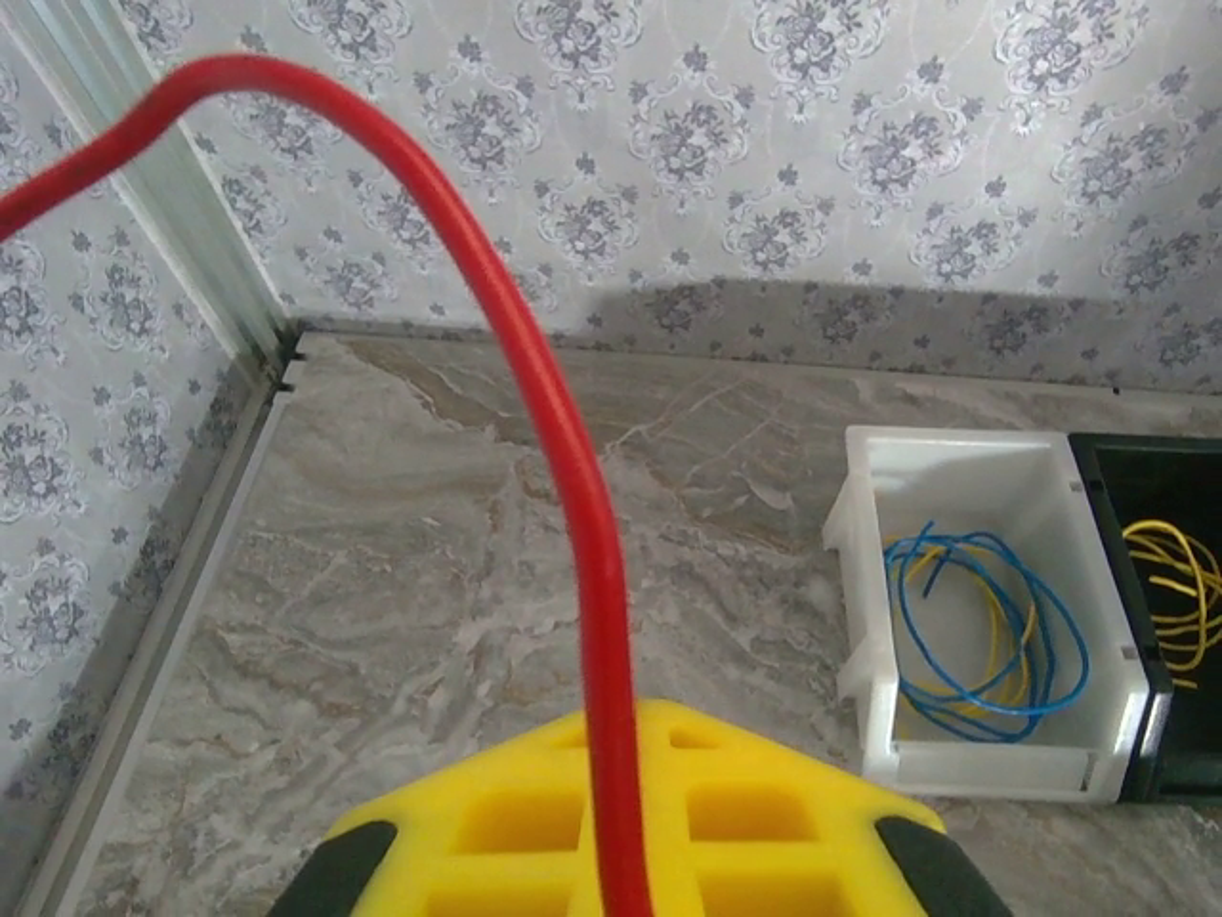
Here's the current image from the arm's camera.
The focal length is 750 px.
From this vantage point, how far off is the white box? Tell me briefly. Answer: About 16.8 inches.
how long the white box is? Tell me briefly. Answer: 7.3 inches, roughly.
